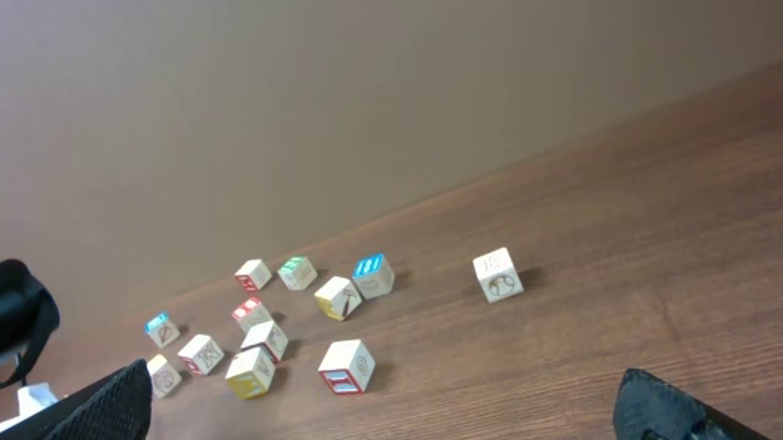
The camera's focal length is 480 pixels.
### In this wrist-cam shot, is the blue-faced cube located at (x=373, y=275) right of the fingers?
no

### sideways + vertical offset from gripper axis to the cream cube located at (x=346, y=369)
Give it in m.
Aligning the claw with the cream cube located at (x=346, y=369) in the gripper's own frame takes 0.029 m to the left and 0.187 m down.

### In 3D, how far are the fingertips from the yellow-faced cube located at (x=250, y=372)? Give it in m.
roughly 0.364 m

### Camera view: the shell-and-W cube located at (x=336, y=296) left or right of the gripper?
Should be left.

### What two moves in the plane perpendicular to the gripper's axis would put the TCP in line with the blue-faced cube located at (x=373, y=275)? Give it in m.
The in-plane displacement from the gripper axis to the blue-faced cube located at (x=373, y=275) amounts to 0.012 m to the left and 0.180 m down.

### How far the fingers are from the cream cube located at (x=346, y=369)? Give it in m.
About 0.284 m.

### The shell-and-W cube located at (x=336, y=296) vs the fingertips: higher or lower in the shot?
In the shot, the shell-and-W cube located at (x=336, y=296) appears higher than the fingertips.

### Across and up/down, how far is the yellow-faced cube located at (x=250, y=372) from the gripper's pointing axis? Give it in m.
Go 0.119 m to the left and 0.231 m down.

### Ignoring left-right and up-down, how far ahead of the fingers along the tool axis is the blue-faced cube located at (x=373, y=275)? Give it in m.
It's 0.334 m.

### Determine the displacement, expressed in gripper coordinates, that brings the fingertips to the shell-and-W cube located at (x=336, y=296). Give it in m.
The TCP reaches the shell-and-W cube located at (x=336, y=296) after a tool-frame translation of 0.048 m to the left, 0.197 m down and 0.323 m forward.

